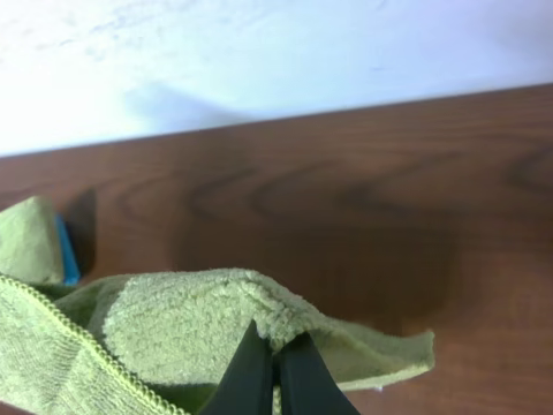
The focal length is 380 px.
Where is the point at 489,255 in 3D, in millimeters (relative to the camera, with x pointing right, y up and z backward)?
(164, -37, -290)

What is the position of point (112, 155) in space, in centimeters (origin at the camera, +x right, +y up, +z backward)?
(-24.4, 7.8, -55.0)

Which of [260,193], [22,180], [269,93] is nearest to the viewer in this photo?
[260,193]

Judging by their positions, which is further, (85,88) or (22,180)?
(22,180)

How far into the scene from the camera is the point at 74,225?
20.15 inches

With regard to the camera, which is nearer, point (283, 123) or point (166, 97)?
point (283, 123)

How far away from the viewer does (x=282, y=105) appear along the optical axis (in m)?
0.444

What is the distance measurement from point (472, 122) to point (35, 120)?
0.627m

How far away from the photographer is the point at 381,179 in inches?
14.03

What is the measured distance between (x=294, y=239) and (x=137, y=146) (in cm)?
29.9

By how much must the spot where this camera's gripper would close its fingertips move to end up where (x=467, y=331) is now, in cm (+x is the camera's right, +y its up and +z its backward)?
(14.1, -5.6, -17.9)

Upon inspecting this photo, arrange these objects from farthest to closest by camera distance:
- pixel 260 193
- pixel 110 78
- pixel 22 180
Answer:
1. pixel 22 180
2. pixel 110 78
3. pixel 260 193

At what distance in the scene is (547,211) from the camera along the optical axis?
0.287 metres

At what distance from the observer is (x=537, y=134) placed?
1.041 ft

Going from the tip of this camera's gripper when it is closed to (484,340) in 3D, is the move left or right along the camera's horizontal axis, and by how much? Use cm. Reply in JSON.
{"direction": "right", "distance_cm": 15.0}

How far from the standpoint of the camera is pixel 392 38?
345 mm

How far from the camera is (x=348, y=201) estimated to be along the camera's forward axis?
14.18 inches

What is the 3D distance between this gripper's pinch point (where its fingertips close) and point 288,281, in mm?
256

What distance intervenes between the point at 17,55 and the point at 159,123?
194 mm

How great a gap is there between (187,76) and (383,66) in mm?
223

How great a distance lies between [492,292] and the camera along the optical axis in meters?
0.279

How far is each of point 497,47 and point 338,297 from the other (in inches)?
10.25

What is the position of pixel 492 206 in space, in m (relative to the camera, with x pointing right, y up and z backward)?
(0.176, 0.001, -0.305)

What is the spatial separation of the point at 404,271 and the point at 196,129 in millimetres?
325

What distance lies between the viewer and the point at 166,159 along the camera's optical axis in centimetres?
49.6

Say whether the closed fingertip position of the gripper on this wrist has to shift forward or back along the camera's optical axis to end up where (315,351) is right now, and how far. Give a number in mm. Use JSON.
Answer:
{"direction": "back", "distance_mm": 22}
